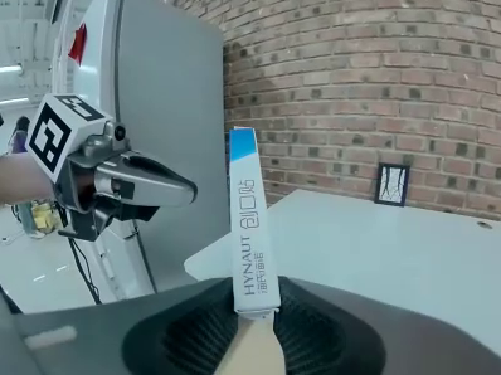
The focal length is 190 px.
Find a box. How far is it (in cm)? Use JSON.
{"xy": [249, 238], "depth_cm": 11.1}
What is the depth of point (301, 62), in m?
0.695
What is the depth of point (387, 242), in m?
0.418
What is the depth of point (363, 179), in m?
0.687
